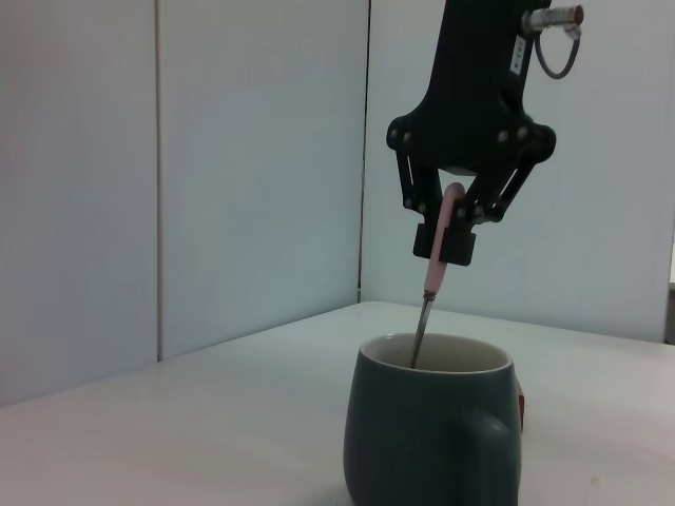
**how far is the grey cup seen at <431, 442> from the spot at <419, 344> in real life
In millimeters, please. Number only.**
78

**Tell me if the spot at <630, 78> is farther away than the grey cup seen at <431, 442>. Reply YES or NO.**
YES.

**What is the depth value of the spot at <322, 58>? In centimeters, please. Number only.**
81.8

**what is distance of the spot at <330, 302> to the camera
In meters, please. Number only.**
0.885

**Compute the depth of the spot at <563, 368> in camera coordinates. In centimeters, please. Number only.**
63.3

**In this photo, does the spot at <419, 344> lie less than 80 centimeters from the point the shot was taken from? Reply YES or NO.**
YES.

